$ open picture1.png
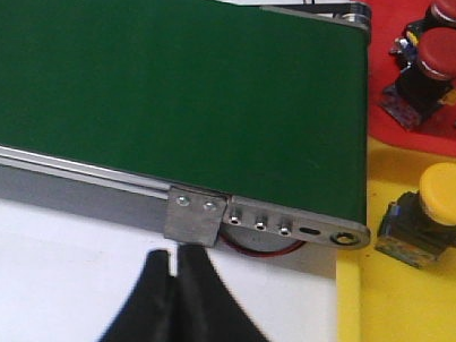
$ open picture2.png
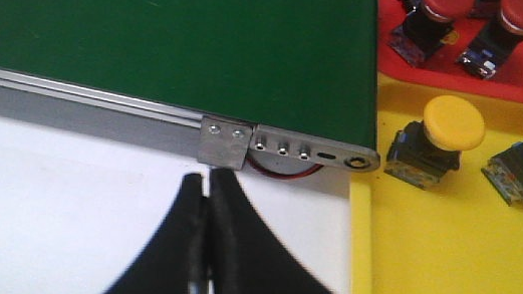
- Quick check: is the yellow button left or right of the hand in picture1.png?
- right
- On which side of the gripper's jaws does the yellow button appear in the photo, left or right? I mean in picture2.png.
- right
